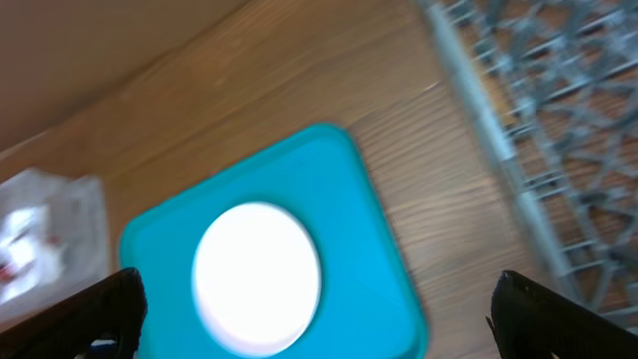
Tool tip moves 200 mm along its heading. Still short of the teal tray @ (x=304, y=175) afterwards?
Yes
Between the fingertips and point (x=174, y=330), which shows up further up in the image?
The fingertips
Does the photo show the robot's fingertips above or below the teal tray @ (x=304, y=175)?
Below
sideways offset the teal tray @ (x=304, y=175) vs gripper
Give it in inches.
0.8 in to the left
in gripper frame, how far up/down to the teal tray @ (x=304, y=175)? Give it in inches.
6.0 in down
